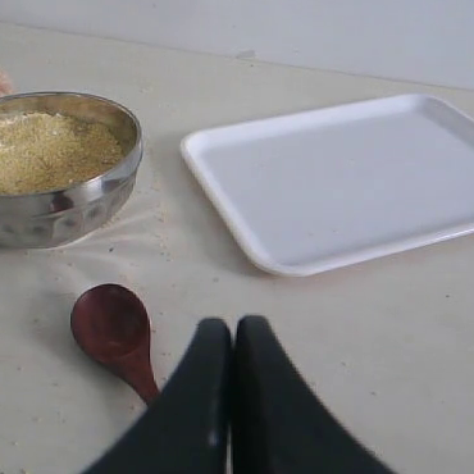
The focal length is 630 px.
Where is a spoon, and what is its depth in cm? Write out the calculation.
Position in the image: (108, 317)
Edges: (103, 364), (146, 312)
Size in the image = √((146 − 103)² + (364 − 312)²) = 67 px
Real size ≈ 4.0 cm
Distance = focal length × real size ÷ size in the image = 630 × 4.0 ÷ 67 = 37.6 cm
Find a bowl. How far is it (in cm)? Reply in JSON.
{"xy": [51, 219], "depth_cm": 37.4}
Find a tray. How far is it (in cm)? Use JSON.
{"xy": [324, 188], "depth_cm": 48.5}
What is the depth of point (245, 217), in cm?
45.4
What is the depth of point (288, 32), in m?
0.67
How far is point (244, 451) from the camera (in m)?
0.10
